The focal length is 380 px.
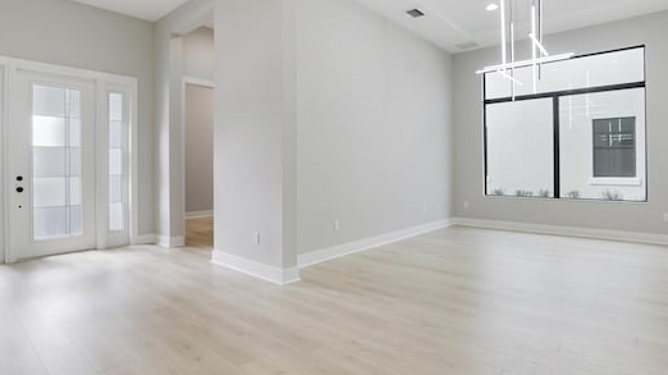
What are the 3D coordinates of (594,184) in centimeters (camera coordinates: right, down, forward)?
(418, -5, 618)

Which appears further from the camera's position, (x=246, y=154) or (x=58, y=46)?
(x=58, y=46)

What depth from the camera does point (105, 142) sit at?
516cm

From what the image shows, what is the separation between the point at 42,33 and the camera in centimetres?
455

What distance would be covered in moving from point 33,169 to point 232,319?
361cm

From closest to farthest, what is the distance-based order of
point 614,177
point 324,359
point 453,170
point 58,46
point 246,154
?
point 324,359 → point 246,154 → point 58,46 → point 614,177 → point 453,170

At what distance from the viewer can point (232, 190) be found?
4.16 m

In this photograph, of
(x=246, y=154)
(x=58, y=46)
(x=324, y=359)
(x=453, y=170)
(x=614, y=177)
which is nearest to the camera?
(x=324, y=359)

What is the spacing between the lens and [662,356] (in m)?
2.22

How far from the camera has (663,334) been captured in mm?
2513

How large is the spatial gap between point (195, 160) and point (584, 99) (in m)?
7.44

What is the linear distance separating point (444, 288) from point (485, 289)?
14.0 inches

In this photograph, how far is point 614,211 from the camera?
5909 millimetres

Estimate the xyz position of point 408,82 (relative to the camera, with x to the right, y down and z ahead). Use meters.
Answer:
(1.20, -1.69, 6.11)

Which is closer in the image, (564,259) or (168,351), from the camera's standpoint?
(168,351)

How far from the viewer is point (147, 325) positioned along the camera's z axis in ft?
8.77

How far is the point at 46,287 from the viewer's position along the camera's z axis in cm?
349

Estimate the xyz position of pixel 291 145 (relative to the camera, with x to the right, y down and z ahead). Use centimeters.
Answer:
(-41, -41, 364)

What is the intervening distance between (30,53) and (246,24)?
2736 millimetres

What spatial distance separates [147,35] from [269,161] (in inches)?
133

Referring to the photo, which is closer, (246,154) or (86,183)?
(246,154)

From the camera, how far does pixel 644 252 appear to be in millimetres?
4934

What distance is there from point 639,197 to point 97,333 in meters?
7.01
